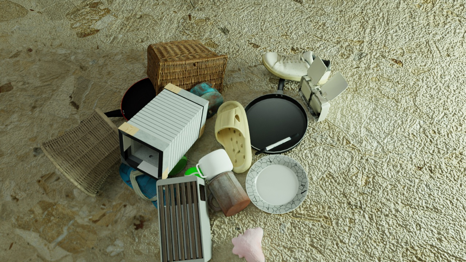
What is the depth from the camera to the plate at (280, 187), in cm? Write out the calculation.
Edge pixels: (245, 184), (308, 184)
True span across the view: about 19.4 cm
Span in pixels = 308 - 245 = 63 px
Focal length: about 330 px
Distance from the camera = focal length * true span / span in pixels = 330 * 19.4 / 63 = 101.6 cm
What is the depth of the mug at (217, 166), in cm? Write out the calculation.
Edge pixels: (197, 171), (229, 157)
True span across the view: about 10.5 cm
Span in pixels = sqrt((229 - 197)^2 + (171 - 157)^2) = 35 px
Distance from the camera = focal length * true span / span in pixels = 330 * 10.5 / 35 = 99.0 cm
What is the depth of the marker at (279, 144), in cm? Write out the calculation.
Edge pixels: (254, 154), (298, 134)
True span across the view: about 15.1 cm
Span in pixels = sqrt((298 - 254)^2 + (154 - 134)^2) = 48 px
Distance from the camera = focal length * true span / span in pixels = 330 * 15.1 / 48 = 103.8 cm
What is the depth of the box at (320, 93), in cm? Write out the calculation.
Edge pixels: (339, 72), (310, 113)
True span across the view: about 16.1 cm
Span in pixels = sqrt((339 - 310)^2 + (113 - 72)^2) = 50 px
Distance from the camera = focal length * true span / span in pixels = 330 * 16.1 / 50 = 106.3 cm
